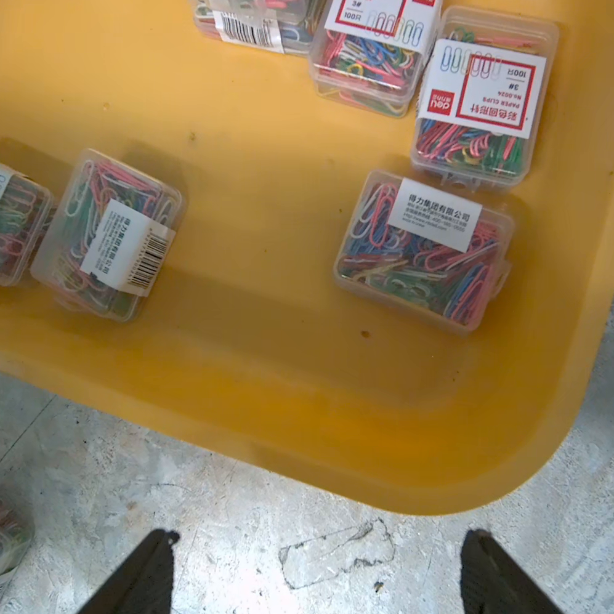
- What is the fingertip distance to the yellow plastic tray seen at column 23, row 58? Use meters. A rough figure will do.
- around 0.30 m
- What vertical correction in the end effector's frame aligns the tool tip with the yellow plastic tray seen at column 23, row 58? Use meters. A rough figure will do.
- 0.11 m up
